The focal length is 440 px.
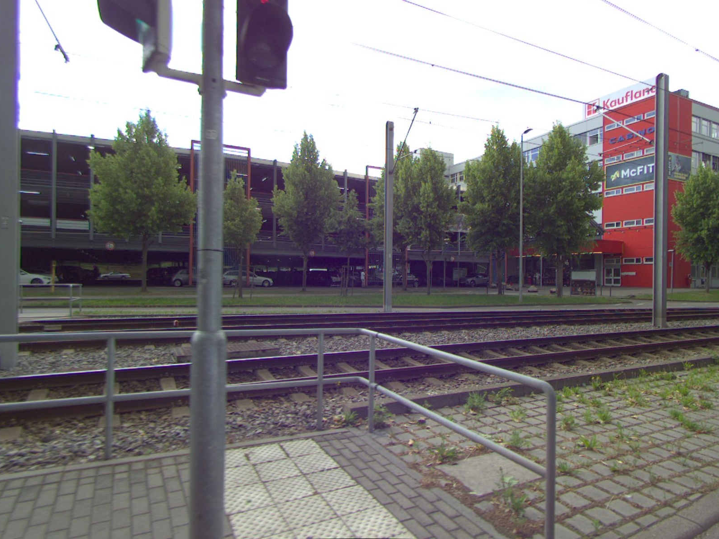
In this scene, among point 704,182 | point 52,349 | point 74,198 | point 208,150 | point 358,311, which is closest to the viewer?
point 208,150

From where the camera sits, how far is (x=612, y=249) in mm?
57111

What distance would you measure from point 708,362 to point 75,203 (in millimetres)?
43050

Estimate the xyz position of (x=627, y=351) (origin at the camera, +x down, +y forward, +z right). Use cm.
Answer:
(149, 833, 509)

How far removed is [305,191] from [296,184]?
2.34 m

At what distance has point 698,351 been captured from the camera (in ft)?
24.7

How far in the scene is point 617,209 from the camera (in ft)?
186

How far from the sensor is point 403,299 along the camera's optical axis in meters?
26.7

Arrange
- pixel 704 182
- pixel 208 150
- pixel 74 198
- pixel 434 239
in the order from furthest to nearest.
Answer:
pixel 704 182, pixel 74 198, pixel 434 239, pixel 208 150

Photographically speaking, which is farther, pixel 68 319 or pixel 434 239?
pixel 434 239

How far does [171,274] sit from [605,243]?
49993 mm

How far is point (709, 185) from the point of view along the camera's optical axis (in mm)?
42093

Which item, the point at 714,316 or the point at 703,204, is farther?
the point at 703,204

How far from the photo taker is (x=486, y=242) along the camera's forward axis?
34235 mm

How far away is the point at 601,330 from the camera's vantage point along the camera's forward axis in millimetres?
10432

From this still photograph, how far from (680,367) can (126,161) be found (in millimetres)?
29013

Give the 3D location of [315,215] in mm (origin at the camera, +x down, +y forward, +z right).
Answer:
(-3760, 32118, -3205)

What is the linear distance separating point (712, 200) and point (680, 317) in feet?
119

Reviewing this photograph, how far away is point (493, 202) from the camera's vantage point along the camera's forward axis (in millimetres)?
33408

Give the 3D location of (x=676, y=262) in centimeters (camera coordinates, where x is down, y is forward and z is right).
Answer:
(-85, 5332, 3856)

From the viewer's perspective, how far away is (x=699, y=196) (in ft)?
140

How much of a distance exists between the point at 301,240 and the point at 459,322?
24.1 m
